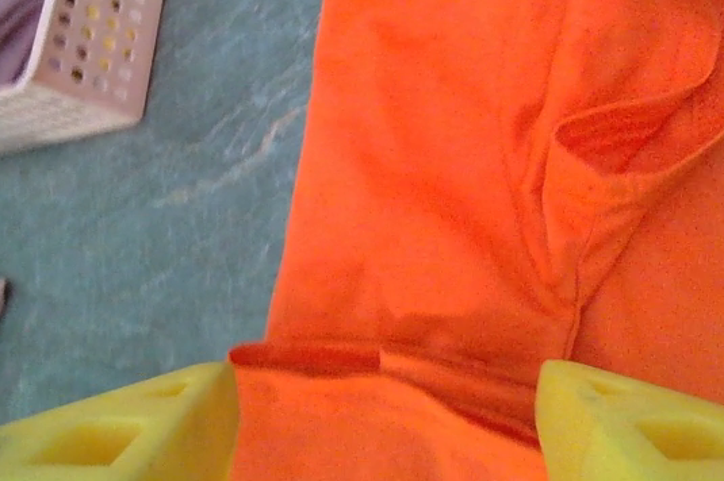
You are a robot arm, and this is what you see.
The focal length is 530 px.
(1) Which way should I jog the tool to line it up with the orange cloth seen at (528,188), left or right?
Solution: right
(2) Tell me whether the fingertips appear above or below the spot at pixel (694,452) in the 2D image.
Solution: above
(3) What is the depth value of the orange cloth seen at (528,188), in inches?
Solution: 8.2 inches
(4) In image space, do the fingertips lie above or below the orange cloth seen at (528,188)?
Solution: below
